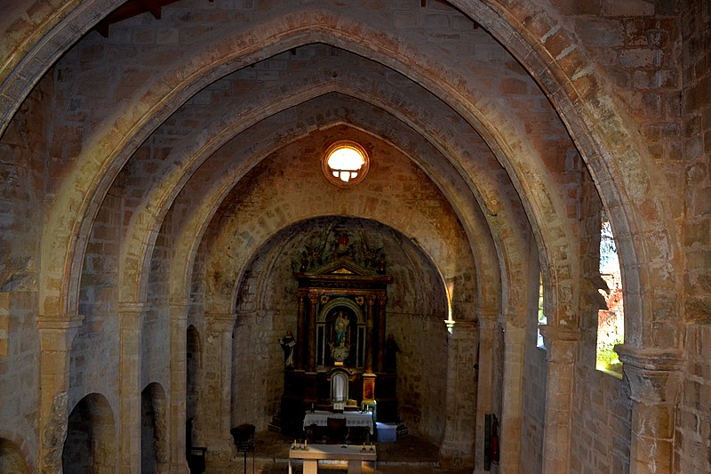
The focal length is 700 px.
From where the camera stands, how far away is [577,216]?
7.71m

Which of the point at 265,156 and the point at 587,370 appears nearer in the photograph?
the point at 587,370

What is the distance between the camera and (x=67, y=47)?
5.95 m

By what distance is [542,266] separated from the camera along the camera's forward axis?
8086 millimetres

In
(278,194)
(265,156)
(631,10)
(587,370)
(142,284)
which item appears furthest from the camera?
(278,194)

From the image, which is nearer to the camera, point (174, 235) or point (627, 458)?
point (627, 458)

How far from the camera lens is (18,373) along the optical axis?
7.59m

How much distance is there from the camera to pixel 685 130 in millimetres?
5449

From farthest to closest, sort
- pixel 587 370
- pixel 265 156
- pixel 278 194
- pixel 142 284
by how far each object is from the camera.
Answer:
pixel 278 194 → pixel 265 156 → pixel 142 284 → pixel 587 370

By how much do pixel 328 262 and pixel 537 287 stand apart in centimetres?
785

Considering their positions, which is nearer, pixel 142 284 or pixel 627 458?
pixel 627 458

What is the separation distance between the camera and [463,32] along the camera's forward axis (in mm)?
7836

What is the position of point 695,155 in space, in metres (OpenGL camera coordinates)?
(2.57, 0.62, -5.30)

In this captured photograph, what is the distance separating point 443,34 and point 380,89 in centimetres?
218

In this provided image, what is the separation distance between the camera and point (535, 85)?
25.5 ft

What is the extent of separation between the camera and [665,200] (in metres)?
5.44

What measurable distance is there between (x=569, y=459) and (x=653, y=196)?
3740mm

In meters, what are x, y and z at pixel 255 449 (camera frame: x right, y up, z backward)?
(-2.18, -4.63, -15.30)

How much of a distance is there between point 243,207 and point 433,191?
398 cm

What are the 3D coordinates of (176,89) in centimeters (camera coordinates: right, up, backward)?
(-201, 165, -787)

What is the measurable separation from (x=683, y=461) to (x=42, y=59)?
5989 mm

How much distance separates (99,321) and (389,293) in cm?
882

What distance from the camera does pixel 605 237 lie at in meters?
7.07
